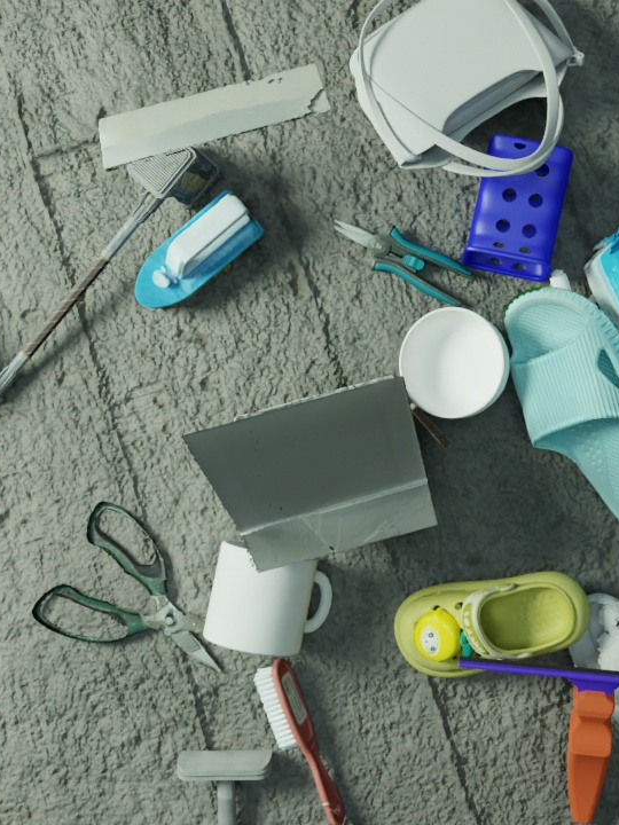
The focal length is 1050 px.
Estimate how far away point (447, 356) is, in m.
0.982
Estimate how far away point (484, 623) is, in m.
0.945
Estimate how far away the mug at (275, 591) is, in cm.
99.6
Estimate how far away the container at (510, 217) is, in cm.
100.6
